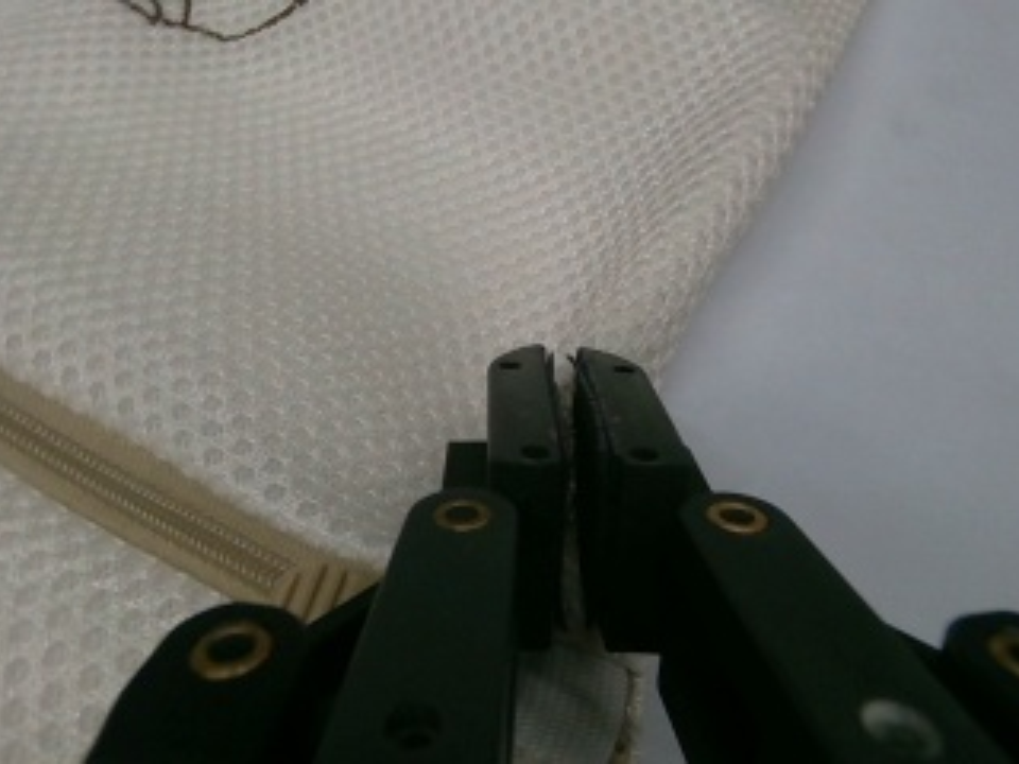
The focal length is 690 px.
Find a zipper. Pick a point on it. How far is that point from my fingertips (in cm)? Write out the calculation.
Where the fingertips would meet: at (553, 421), depth: about 11.2 cm
Zipper: at (65, 463), depth: about 10.1 cm
Forward = object depth - fingertip depth = 10.1 - 11.2 = -1.1 cm
Right of the fingertips: about -7.2 cm
Down from the fingertips: about 0.5 cm
Distance = sqrt(forward^2 + right^2 + down^2) = sqrt((-1.1)^2 + (-7.2)^2 + 0.5^2) = 7.3 cm
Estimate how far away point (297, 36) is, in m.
0.171
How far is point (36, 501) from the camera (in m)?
0.100
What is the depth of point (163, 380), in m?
0.105
